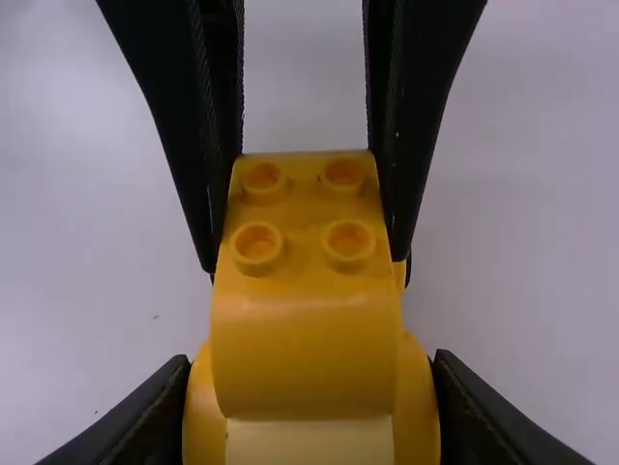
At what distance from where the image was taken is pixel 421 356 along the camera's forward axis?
3.33 inches

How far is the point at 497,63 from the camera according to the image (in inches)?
8.07

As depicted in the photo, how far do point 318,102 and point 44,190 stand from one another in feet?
0.436

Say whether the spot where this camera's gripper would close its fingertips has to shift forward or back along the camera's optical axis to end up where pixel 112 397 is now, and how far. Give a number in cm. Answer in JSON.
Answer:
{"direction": "forward", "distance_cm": 1.8}

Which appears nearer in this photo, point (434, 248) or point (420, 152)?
point (420, 152)

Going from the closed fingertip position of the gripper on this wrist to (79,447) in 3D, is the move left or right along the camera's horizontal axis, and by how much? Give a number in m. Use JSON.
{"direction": "left", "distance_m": 0.036}

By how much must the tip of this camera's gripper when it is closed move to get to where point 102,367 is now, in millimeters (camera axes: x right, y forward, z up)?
(-66, 23, -6)

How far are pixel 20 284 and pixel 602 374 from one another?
19.4 cm

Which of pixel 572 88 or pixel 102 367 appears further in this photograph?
pixel 572 88

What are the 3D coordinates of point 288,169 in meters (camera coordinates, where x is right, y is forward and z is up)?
(-0.005, 0.089, 0.016)

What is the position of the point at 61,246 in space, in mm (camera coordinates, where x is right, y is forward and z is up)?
(-97, 147, -4)

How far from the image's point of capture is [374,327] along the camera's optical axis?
6.8cm

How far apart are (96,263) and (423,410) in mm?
125

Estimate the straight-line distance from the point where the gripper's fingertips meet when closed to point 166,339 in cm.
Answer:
5.5

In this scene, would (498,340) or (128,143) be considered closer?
(498,340)

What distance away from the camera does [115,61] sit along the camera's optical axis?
22.7 cm

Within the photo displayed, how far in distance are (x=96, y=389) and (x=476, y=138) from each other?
0.176m

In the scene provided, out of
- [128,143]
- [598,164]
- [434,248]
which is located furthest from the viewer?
[128,143]

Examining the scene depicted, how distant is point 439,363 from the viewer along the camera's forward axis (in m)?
0.087

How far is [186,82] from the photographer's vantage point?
2.45 inches

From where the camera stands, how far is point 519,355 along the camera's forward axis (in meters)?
0.114

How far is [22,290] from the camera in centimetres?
13.6

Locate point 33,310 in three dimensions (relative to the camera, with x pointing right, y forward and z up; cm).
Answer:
(-9.7, 13.1, -2.6)

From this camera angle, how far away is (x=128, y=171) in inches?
6.67

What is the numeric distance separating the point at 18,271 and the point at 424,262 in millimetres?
150

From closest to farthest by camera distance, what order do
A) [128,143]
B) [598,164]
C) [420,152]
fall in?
[420,152], [598,164], [128,143]

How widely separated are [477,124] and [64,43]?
257 mm
